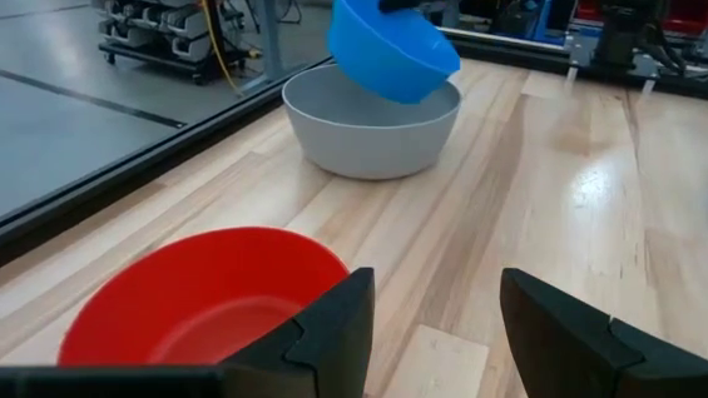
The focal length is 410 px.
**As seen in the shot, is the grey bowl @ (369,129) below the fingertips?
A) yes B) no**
B) no

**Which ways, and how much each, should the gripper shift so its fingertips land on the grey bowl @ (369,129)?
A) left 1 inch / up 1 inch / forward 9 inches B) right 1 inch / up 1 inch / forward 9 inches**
A) left 1 inch / up 1 inch / forward 9 inches

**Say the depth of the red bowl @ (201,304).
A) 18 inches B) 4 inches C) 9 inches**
C) 9 inches

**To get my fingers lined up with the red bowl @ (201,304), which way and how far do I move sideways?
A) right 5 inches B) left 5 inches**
B) left 5 inches

